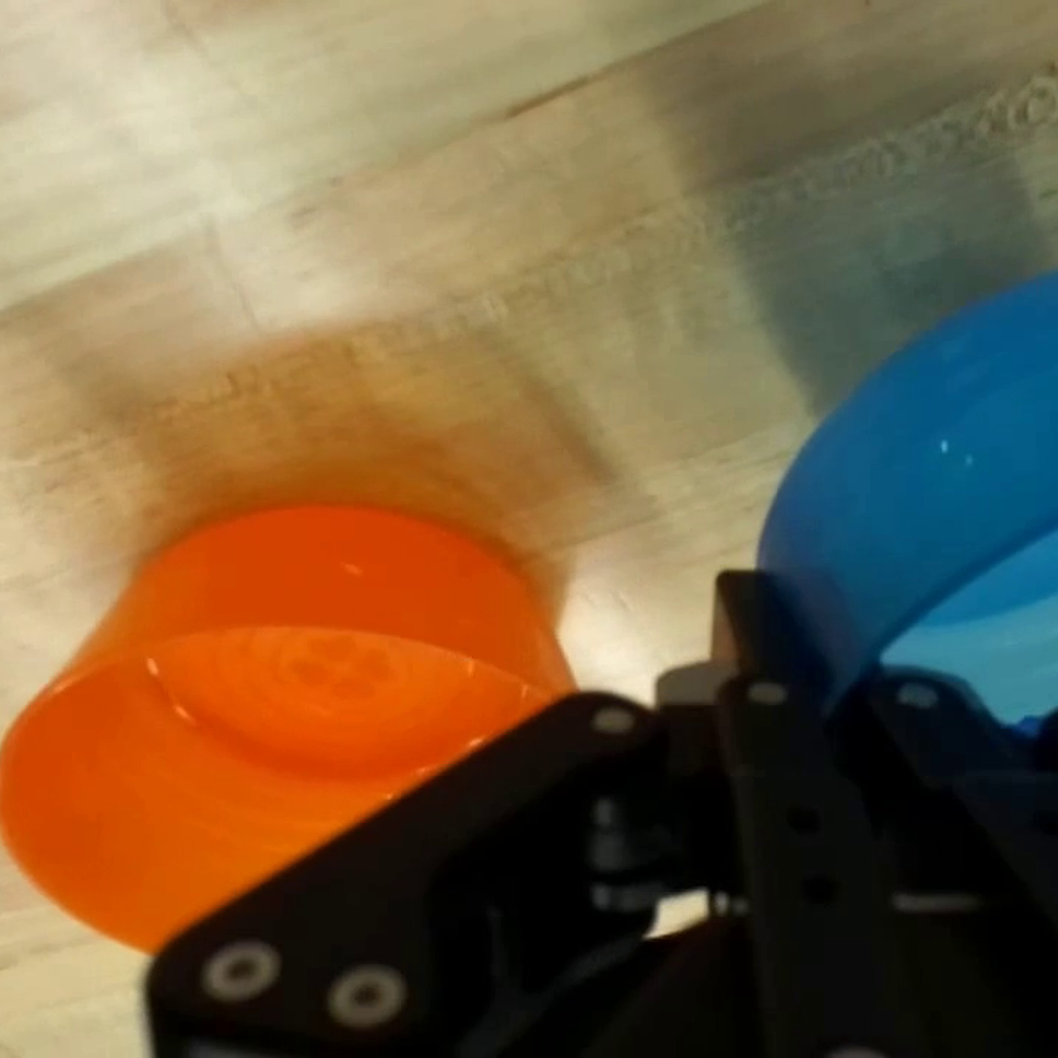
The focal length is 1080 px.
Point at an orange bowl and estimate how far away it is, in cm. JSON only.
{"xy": [384, 619], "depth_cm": 18.9}
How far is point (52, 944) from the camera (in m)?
0.32
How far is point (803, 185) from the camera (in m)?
0.18
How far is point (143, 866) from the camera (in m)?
0.23
